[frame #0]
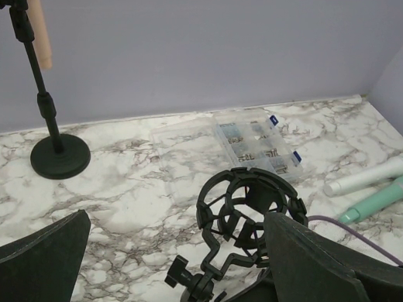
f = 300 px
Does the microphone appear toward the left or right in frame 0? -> Left.
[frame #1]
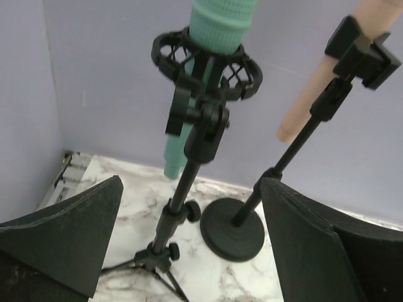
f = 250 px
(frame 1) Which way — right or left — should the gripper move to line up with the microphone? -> Right.
